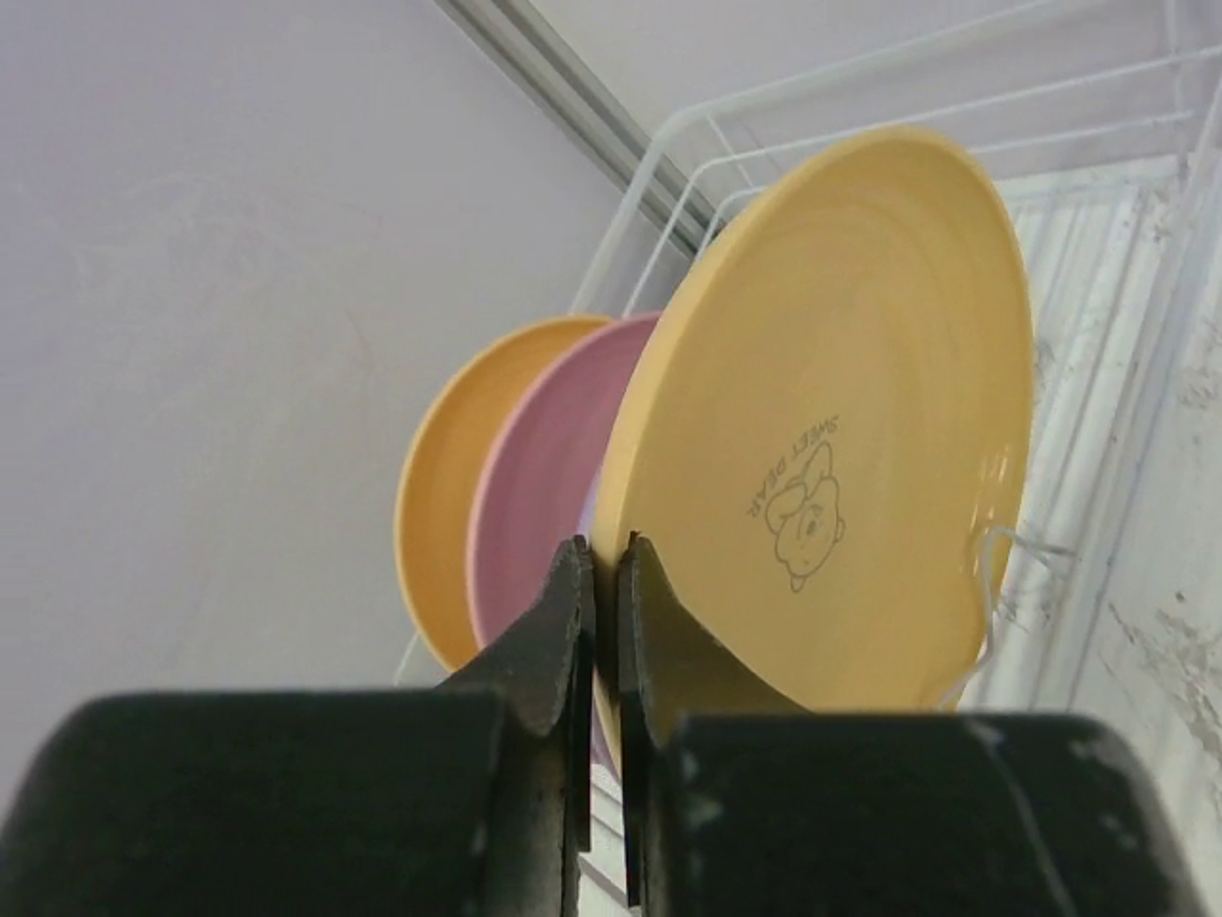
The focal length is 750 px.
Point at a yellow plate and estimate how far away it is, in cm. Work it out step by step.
Location: (451, 444)
Endpoints: (414, 621), (532, 325)
Apparent span = √((532 - 414)² + (621 - 325)²) = 319 px
Real span ≈ 14.6 cm
Distance = focal length · real span / apparent span = 750 · 14.6 / 319 = 34.3 cm
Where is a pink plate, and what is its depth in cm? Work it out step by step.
Location: (545, 457)
Endpoints: (476, 638), (592, 335)
Apparent span = √((592 - 476)² + (638 - 335)²) = 324 px
Real span ≈ 12.4 cm
Distance = focal length · real span / apparent span = 750 · 12.4 / 324 = 28.7 cm
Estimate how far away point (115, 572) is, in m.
0.379
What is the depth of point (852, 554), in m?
0.199
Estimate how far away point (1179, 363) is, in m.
0.326
